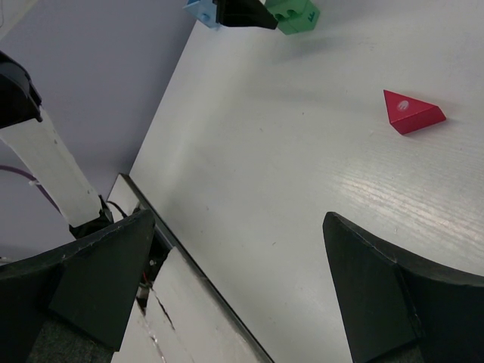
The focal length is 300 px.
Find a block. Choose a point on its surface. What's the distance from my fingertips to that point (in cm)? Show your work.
Where the fingertips would meet: at (236, 217), depth ≈ 14.9 cm
Block: at (411, 115), depth ≈ 27.1 cm
Forward = object depth − fingertip depth = 27.1 − 14.9 = 12.2 cm
Right of the fingertips ≈ 15.5 cm
Down from the fingertips ≈ -7.8 cm
Distance = √(forward² + right² + down²) = √(12.2² + 15.5² + (-7.8)²) = 21.2 cm
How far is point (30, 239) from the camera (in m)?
0.768
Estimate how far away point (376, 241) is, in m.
0.101
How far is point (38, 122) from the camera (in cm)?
39.2
